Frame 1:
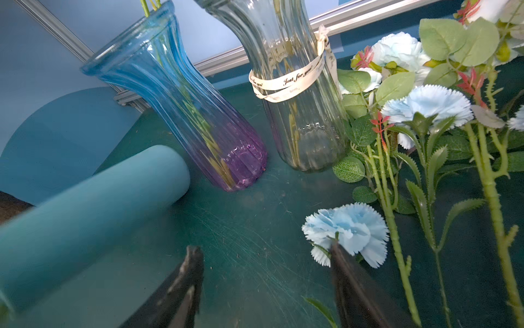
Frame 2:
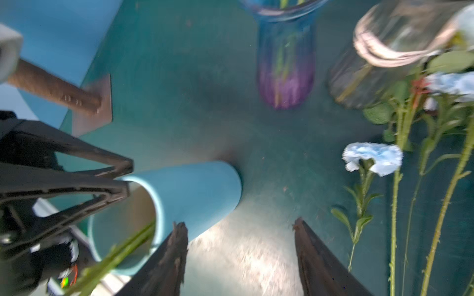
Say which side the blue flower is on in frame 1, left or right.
Right.

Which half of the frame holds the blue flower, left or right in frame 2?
Right.

